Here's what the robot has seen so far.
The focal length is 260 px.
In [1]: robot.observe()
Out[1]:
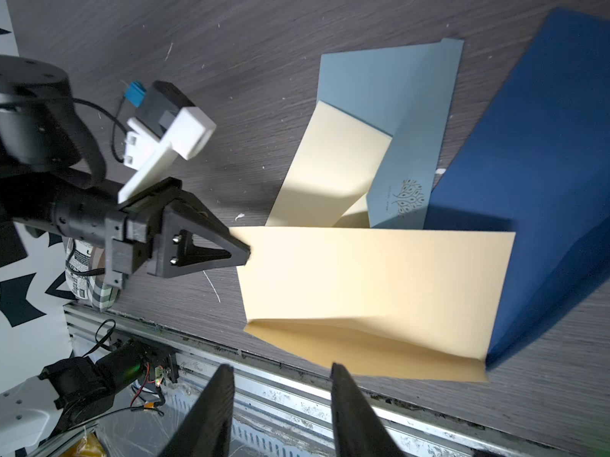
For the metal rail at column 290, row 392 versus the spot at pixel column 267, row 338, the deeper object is the metal rail at column 290, row 392.
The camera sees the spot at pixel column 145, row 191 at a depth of 20.2 centimetres.
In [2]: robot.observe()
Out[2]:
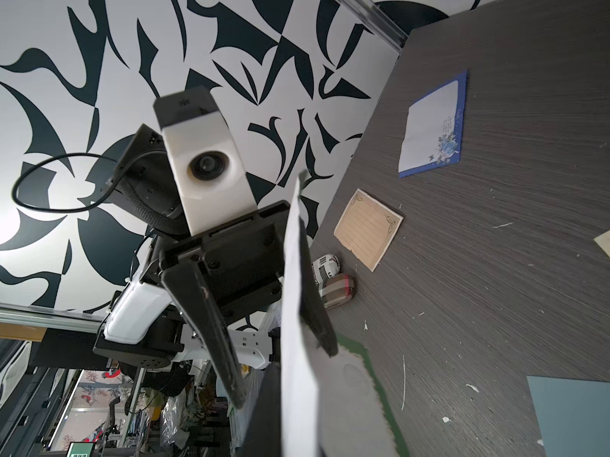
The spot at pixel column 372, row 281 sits 55.9 centimetres from the camera.
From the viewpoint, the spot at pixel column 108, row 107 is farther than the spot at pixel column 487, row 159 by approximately 11.5 centimetres.
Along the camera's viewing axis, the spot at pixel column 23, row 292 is 60.2 centimetres out.
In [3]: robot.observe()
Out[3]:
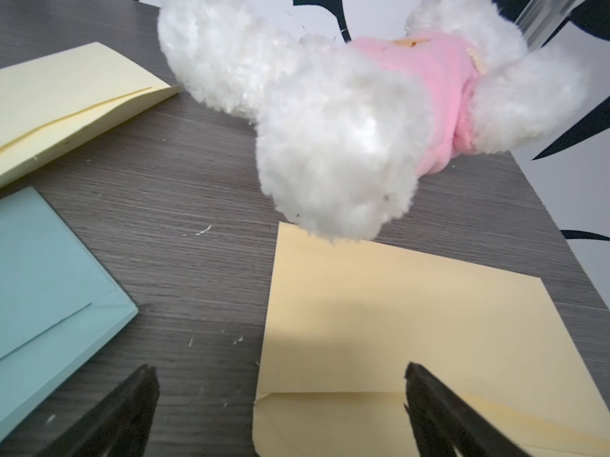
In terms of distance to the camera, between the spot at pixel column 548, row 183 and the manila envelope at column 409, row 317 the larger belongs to the spot at pixel column 548, row 183.
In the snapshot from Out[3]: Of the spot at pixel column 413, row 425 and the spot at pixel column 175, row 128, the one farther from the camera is the spot at pixel column 175, row 128.
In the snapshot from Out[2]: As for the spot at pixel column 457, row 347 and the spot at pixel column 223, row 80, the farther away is the spot at pixel column 223, row 80.
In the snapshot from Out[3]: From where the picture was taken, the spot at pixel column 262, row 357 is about 13.5 centimetres away.
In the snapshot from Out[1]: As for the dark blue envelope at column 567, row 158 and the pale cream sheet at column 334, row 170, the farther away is the pale cream sheet.
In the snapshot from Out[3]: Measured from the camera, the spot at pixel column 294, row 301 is 15.5 centimetres away.
